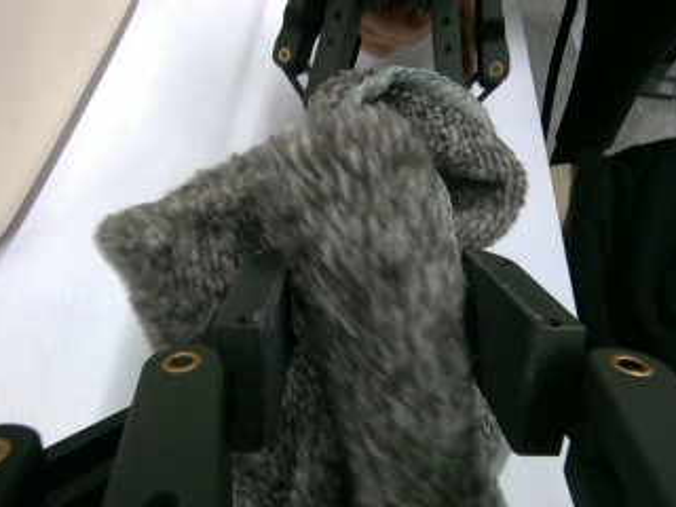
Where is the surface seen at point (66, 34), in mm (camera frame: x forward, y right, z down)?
(250, -149, -120)

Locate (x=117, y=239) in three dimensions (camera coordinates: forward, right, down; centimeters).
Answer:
(12.6, -6.1, -0.4)

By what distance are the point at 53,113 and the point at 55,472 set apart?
0.237 meters

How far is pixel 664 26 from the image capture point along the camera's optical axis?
378mm

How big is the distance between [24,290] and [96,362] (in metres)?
0.054

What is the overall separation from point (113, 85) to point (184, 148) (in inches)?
2.75

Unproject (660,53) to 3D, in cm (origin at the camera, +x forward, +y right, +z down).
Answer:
(40.5, 28.6, -17.7)

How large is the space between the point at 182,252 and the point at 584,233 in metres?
0.303

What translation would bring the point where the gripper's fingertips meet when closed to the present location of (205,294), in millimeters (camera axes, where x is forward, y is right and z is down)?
(15, -46, 4)

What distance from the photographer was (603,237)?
327 mm

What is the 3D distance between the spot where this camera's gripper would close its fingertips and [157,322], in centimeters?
6.5

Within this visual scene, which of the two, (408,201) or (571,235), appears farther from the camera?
(571,235)

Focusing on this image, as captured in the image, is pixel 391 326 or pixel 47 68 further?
pixel 47 68

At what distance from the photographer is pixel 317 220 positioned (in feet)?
0.310

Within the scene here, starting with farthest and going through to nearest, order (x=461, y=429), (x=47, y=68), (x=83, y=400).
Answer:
(x=47, y=68) > (x=83, y=400) > (x=461, y=429)

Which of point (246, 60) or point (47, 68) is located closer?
point (47, 68)

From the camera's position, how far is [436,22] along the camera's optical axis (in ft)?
0.564

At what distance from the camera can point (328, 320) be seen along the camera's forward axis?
0.315ft

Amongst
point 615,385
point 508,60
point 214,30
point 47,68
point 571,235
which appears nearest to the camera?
point 615,385

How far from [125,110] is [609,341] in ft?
1.065

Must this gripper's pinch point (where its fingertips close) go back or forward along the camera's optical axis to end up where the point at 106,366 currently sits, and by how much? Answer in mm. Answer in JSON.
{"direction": "forward", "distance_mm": 89}

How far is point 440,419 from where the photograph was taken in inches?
3.55

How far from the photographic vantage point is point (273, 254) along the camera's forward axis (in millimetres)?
106

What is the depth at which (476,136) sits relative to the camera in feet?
0.431

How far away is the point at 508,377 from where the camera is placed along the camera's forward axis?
81 millimetres

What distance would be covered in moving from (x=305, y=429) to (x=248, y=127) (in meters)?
0.198

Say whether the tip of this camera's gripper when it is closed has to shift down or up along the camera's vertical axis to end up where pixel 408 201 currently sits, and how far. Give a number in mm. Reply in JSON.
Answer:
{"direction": "up", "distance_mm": 18}
